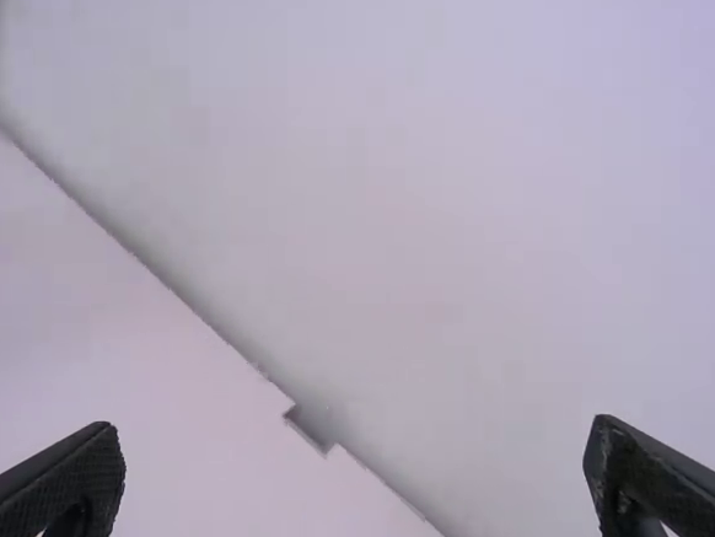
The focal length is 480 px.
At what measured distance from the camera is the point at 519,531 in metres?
0.50

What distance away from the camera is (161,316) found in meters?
0.58

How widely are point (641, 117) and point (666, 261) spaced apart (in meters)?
0.12

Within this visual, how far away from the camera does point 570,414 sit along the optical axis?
1.475 ft

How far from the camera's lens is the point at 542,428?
46.4 cm

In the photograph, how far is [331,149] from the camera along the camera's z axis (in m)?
0.51

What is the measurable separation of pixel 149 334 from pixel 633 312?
1.618 feet

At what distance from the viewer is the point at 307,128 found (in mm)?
514

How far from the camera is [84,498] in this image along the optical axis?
8.1 centimetres

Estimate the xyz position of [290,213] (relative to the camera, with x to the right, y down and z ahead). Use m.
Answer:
(-0.076, -0.063, 0.546)

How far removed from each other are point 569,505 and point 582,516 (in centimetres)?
1.5

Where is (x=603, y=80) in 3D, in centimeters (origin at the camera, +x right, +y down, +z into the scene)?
(19.6, -15.0, 38.4)

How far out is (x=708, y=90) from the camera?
35.7cm

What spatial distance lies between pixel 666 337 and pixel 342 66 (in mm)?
384

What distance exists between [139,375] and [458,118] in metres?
0.41

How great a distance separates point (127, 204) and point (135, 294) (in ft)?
0.50

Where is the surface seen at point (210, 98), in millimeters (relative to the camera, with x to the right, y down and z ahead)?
(-173, -200, 563)

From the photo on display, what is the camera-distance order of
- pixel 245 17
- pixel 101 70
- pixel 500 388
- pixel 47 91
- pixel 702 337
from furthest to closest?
pixel 47 91 > pixel 101 70 > pixel 245 17 > pixel 500 388 > pixel 702 337

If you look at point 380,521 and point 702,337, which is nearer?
point 702,337

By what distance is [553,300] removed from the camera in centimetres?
43.6

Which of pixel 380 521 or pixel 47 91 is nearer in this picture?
pixel 380 521

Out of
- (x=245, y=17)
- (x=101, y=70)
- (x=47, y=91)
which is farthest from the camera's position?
(x=47, y=91)

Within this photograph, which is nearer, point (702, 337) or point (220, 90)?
point (702, 337)
